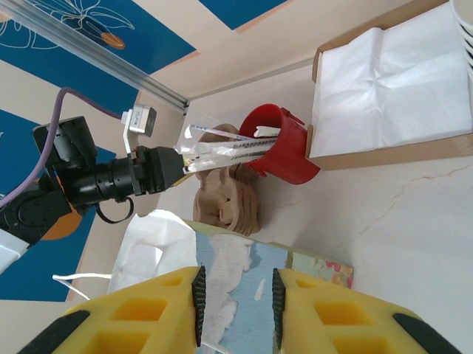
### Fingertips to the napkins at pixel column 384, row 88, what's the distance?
About 38.7 cm straight-line.

